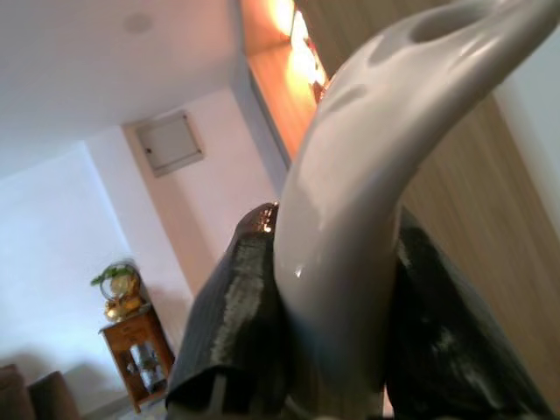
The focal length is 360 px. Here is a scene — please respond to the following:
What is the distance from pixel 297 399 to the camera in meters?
0.067

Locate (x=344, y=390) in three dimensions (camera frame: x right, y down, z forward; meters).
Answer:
(0.012, 0.034, 0.064)

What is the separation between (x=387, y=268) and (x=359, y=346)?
15 millimetres

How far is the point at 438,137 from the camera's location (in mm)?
64

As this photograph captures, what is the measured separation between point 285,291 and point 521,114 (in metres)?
1.164

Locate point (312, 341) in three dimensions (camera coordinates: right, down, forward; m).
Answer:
(0.005, 0.023, 0.060)

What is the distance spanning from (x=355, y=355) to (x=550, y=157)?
44.91 inches

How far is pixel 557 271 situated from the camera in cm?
102.8

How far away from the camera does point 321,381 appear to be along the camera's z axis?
0.063m

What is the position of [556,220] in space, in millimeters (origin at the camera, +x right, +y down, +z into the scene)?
(788, 46, 1003)

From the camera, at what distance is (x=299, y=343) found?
61 mm

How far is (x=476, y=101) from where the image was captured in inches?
2.45

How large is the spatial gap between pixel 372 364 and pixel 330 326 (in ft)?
0.040

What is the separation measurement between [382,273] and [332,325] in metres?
0.012

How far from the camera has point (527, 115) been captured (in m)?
0.959

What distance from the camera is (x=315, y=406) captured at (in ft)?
0.219

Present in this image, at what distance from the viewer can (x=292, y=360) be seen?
63 millimetres
